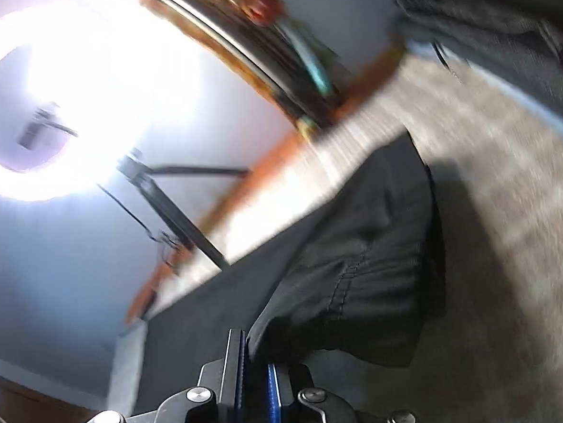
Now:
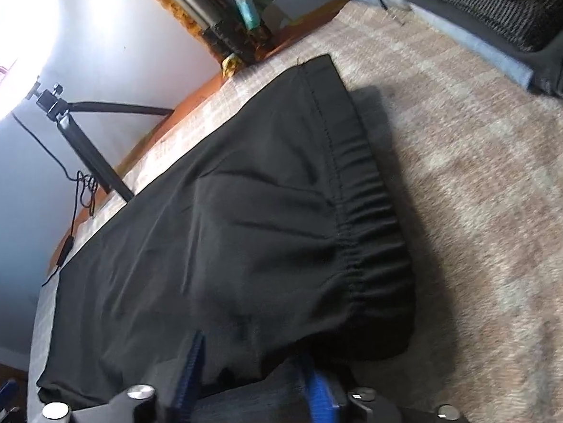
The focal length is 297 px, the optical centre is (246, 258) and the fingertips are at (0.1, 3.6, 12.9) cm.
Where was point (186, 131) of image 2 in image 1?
[270, 194]
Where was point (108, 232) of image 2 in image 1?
[202, 294]
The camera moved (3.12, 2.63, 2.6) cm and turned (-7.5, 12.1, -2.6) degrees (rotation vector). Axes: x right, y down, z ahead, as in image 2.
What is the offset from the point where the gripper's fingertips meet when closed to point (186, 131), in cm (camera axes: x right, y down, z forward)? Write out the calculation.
In image 1: (270, 194)
Lens distortion: too large to triangulate
Depth ≈ 31.5 cm
Right of the camera ≈ -6.9 cm
Down from the camera ≈ -14.5 cm
From the fingertips = (right, down, depth) - fingertips = (-6.9, -14.5, 31.5) - (0.1, 3.6, 12.9) = (-7.0, -18.1, 18.6) cm
If I closed now, would that point be between the fingertips? no
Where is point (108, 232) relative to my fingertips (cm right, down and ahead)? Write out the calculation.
In image 1: (202, 294)
Lens distortion: too large to triangulate
Depth ≈ 32.4 cm
Right of the camera ≈ -16.3 cm
Down from the camera ≈ -3.1 cm
From the fingertips = (right, down, depth) - fingertips = (-16.3, -3.1, 32.4) - (0.1, 3.6, 12.9) = (-16.4, -6.7, 19.5) cm
If I closed now, would that point be between the fingertips? no
